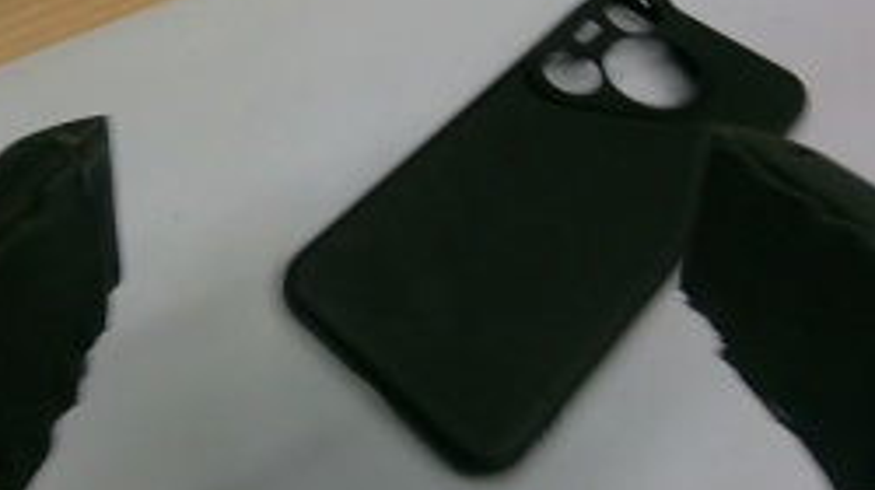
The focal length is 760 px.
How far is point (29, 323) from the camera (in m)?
0.076
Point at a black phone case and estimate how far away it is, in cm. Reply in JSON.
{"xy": [474, 285], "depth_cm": 20.1}
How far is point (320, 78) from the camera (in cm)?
25.8
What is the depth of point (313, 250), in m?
0.209
